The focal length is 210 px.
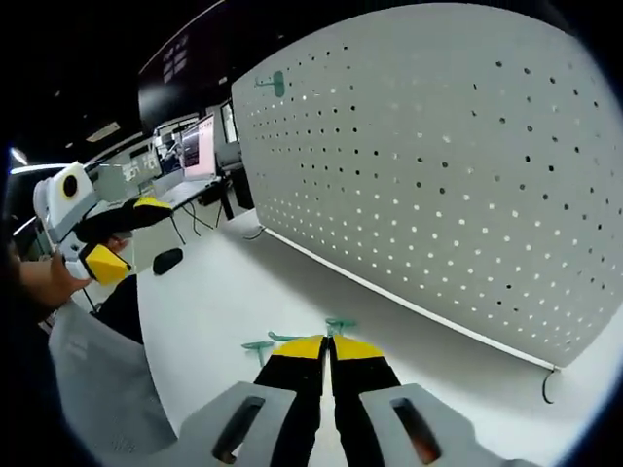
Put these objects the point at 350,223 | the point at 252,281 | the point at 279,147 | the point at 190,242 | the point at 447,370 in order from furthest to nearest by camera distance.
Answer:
the point at 190,242 > the point at 252,281 > the point at 279,147 > the point at 350,223 > the point at 447,370

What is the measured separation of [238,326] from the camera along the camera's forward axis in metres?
0.273

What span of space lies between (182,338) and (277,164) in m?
0.340

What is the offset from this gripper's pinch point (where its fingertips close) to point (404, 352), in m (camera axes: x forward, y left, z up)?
(0.086, -0.089, -0.085)

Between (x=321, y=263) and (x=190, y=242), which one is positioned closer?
(x=321, y=263)

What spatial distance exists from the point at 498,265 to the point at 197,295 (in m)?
0.464

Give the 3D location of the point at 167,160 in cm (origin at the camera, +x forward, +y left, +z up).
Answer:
(331.8, 342.1, 174.5)

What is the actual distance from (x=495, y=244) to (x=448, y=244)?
0.054 m

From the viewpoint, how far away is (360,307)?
0.285 metres

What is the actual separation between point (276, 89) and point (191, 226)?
112.23 inches

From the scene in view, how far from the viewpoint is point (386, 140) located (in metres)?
0.185

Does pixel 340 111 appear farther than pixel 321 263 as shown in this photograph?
No

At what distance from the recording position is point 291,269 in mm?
374

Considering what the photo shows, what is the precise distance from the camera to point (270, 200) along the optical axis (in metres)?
0.422

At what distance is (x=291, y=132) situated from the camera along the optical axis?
0.906 ft

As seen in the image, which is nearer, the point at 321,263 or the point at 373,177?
the point at 373,177

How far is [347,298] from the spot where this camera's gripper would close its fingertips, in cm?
18.1

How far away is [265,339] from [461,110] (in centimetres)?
34.2

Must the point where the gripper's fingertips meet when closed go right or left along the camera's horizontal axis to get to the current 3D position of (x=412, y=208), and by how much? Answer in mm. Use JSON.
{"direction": "right", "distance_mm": 83}

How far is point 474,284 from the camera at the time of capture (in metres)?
0.180

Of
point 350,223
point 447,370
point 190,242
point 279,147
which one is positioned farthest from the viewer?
point 190,242

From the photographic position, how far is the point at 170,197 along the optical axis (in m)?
0.611

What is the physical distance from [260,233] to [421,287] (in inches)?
15.46

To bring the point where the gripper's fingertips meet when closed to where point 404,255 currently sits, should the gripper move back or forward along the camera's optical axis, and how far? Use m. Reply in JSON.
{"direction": "forward", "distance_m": 0.112}

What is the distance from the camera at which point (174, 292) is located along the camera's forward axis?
0.340 meters

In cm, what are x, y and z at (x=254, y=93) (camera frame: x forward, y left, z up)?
(28.7, 12.4, 26.2)

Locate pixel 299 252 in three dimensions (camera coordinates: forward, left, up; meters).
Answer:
(0.415, 0.049, -0.027)
